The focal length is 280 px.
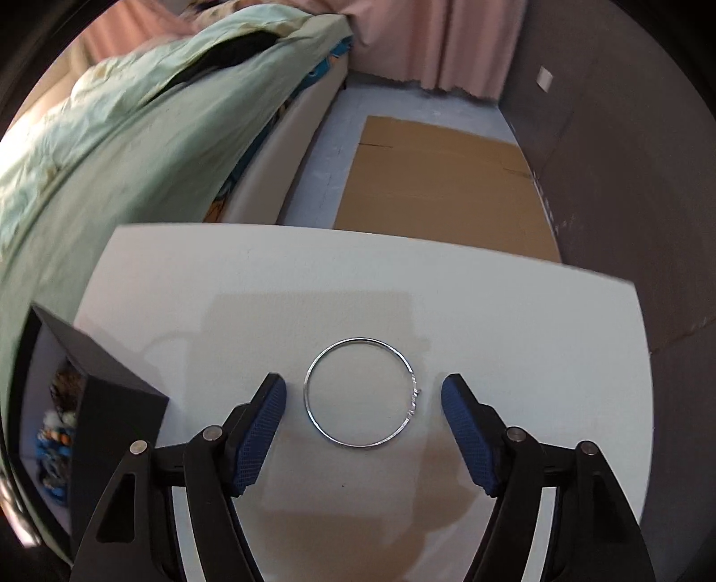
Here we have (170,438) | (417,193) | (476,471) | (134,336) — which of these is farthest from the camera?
(417,193)

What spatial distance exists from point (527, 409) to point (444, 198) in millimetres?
760

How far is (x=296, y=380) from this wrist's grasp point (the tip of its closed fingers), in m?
0.032

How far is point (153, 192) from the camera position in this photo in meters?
0.211

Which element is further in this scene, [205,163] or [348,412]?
[205,163]

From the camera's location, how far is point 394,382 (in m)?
0.122

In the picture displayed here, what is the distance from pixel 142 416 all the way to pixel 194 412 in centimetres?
2.9

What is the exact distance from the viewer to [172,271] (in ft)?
0.477

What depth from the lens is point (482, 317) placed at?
0.134 m

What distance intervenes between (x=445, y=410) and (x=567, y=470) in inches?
2.40

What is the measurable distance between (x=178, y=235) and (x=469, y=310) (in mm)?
191

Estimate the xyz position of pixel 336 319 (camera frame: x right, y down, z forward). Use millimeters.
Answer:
(-12, 5, 134)

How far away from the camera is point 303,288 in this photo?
14.0 cm

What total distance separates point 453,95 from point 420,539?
5.476 ft

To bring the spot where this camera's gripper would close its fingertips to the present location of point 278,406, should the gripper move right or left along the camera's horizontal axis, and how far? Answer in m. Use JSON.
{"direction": "left", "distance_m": 0.036}

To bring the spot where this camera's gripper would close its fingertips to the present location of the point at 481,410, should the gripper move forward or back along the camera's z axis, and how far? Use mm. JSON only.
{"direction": "back", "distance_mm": 41}

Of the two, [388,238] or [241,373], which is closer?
[241,373]

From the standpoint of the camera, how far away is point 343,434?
11.3 cm

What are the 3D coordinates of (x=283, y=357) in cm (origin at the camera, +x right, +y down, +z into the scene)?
(-3.7, 2.4, 12.7)

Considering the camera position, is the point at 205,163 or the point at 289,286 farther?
the point at 205,163

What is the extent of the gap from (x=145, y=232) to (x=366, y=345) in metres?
0.189

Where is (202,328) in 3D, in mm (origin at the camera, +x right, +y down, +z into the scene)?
(-86, 11, 131)

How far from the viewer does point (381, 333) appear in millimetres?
131

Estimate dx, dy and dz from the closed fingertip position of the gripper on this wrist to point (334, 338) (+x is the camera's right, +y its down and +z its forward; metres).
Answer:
(-0.014, -0.022, 0.001)

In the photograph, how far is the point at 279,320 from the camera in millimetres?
134

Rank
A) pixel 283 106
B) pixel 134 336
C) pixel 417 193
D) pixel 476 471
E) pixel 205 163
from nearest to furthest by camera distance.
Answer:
pixel 476 471
pixel 134 336
pixel 205 163
pixel 283 106
pixel 417 193

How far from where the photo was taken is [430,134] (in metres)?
0.903
